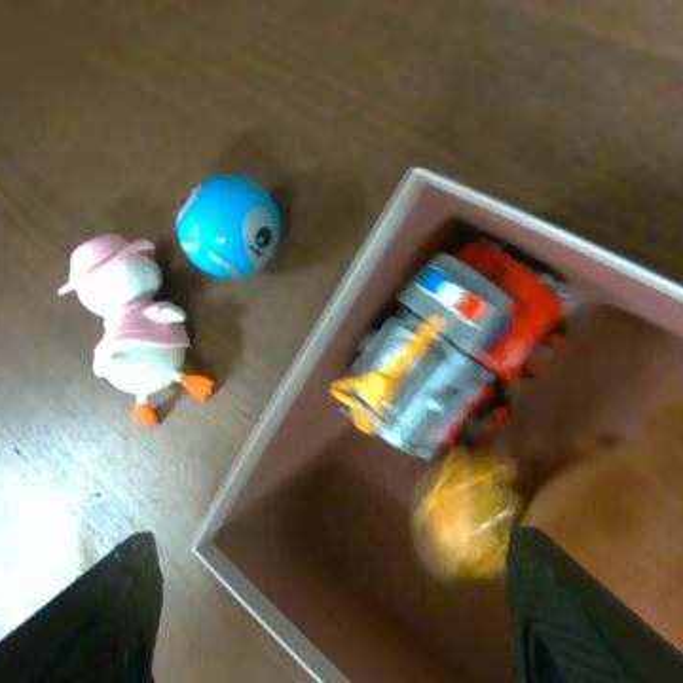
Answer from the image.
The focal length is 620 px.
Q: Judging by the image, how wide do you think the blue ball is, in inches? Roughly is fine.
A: 2 in
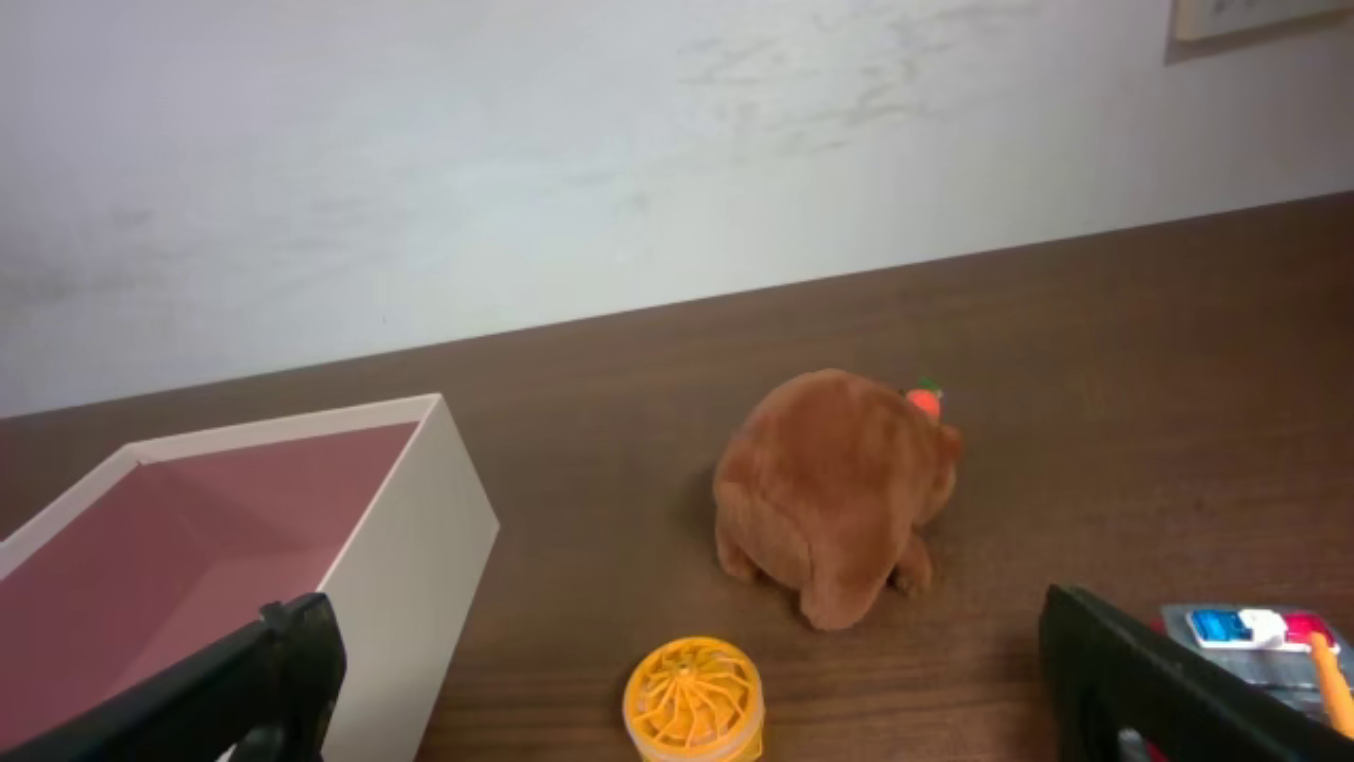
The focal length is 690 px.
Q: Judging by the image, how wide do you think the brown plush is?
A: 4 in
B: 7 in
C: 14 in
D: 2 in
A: A
